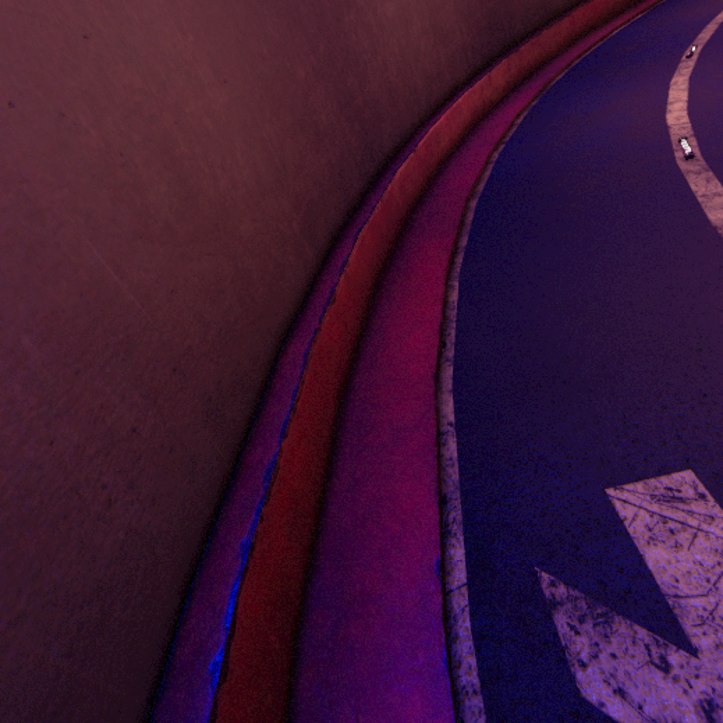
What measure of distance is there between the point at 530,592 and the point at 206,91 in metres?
7.62

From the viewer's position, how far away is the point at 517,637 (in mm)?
4354

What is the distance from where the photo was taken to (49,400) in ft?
11.3

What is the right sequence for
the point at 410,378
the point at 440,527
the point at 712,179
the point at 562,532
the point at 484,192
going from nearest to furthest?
the point at 562,532
the point at 440,527
the point at 410,378
the point at 712,179
the point at 484,192

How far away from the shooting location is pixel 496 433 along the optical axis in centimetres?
625

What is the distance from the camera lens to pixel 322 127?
985 centimetres

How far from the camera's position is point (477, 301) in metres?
8.80

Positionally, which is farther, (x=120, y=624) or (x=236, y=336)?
(x=236, y=336)

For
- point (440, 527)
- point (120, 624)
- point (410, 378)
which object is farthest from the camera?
point (410, 378)

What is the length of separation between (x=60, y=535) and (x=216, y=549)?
166cm

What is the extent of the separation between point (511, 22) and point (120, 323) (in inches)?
921

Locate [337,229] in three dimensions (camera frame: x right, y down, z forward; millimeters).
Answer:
(-543, -3025, 10154)

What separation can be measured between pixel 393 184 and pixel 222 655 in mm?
11151

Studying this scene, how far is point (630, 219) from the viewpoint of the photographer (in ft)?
29.8

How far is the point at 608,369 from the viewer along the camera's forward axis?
6405 millimetres

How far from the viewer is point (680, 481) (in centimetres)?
491

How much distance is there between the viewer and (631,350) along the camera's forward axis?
21.4ft

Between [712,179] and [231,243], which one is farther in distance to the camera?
[712,179]

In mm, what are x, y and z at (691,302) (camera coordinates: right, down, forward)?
(5023, -894, 6806)

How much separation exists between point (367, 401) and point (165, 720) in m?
4.81

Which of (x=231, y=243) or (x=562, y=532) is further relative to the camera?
(x=231, y=243)

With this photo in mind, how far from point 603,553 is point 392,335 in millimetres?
5159

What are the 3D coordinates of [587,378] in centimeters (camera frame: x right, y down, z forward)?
(324, 24, 642)
